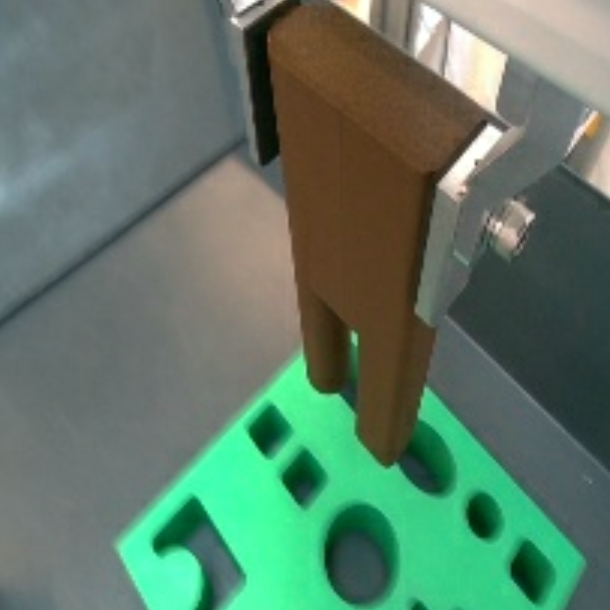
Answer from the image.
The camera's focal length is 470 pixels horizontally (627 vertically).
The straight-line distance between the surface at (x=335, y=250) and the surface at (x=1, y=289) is 0.43 m.
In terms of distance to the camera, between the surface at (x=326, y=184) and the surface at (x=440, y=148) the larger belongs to the surface at (x=326, y=184).
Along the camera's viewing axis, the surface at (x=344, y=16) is 0.13 m out.
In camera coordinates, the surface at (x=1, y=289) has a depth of 0.46 m.
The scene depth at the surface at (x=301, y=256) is 0.18 m.
